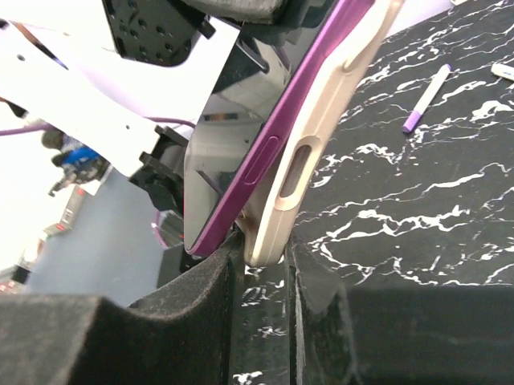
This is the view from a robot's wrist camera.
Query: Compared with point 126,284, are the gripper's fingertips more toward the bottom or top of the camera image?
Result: top
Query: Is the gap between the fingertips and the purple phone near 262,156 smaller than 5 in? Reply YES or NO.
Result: YES
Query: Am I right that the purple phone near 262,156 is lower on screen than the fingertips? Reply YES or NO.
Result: NO
